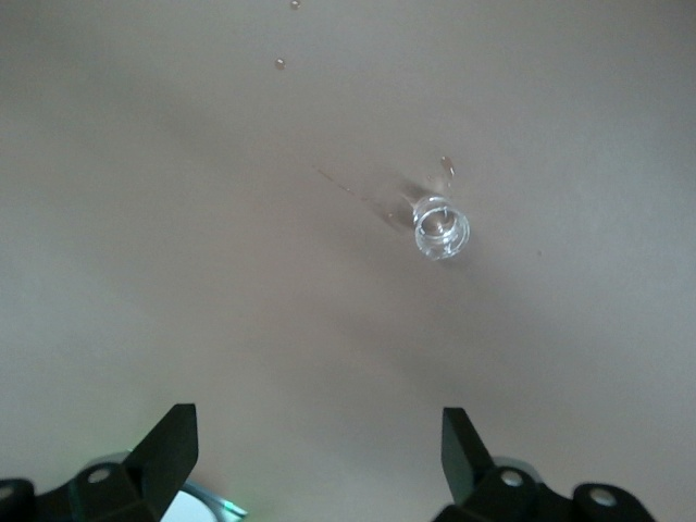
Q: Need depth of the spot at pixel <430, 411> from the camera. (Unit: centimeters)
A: About 52.5 cm.
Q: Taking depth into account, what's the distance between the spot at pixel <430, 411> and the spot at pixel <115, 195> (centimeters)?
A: About 44.3 cm.
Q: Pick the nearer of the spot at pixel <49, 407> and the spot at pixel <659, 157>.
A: The spot at pixel <659, 157>.
